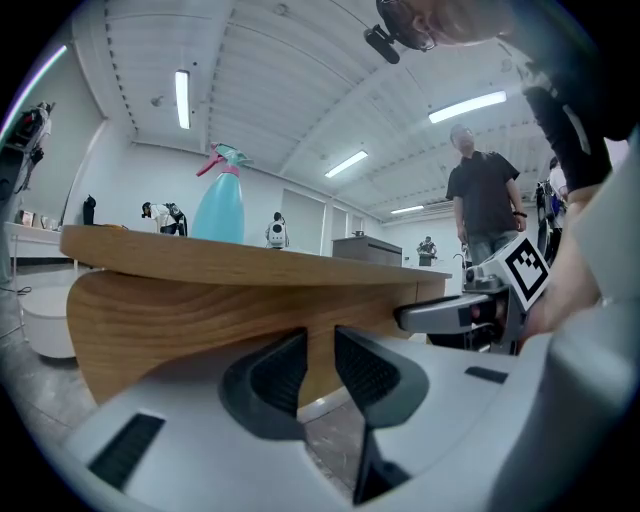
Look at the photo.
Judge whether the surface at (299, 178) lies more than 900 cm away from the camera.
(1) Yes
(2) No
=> 2
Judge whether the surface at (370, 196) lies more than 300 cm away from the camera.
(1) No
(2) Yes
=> 2
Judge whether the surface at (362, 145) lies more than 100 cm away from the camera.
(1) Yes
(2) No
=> 1
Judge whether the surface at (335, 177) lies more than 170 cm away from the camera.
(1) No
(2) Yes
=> 2
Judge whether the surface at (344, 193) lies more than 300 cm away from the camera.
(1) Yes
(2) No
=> 1
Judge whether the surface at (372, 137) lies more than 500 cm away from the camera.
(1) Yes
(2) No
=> 2
